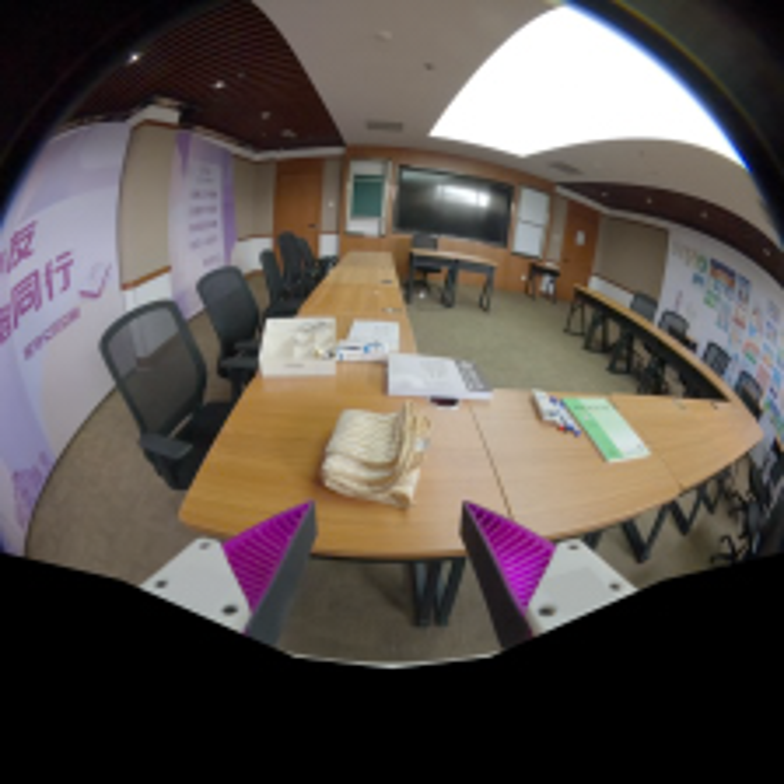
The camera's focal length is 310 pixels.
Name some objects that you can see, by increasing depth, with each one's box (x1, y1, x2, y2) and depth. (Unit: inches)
1. beige folded cloth: [322, 402, 430, 508], 20.4 in
2. green booklet: [564, 399, 651, 462], 29.8 in
3. black mesh office chair: [98, 301, 231, 490], 33.9 in
4. white box: [259, 318, 336, 378], 34.3 in
5. black mesh office chair: [196, 266, 262, 399], 57.8 in
6. black mesh office chair: [259, 248, 304, 318], 84.2 in
7. black mesh office chair: [276, 231, 315, 298], 100.5 in
8. black mesh office chair: [298, 238, 336, 284], 109.7 in
9. purple banner: [168, 130, 234, 318], 110.7 in
10. black mesh office chair: [609, 294, 658, 374], 131.0 in
11. wooden door: [273, 158, 322, 256], 179.0 in
12. black flat screen: [396, 168, 511, 245], 191.6 in
13. wooden door: [556, 200, 598, 301], 213.2 in

